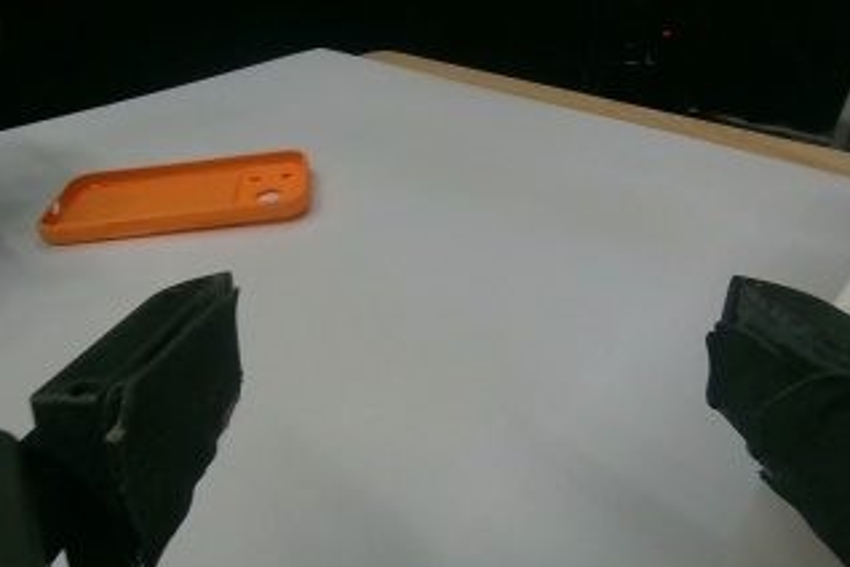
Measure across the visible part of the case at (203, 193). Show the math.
Actual span ≈ 15.5 cm
Edges: (44, 212), (307, 182)
Span in pixels = √((307 − 44)² + (212 − 182)²) = 265 px
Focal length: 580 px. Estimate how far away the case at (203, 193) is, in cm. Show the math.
Depth = focal length × actual span ÷ span in pixels = 580 × 15.5 ÷ 265 = 33.9 cm
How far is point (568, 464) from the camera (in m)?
0.196
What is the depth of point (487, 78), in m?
0.611
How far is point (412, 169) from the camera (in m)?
0.391
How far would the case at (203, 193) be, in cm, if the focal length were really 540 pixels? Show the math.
Depth = focal length × actual span ÷ span in pixels = 540 × 15.5 ÷ 265 = 31.6 cm
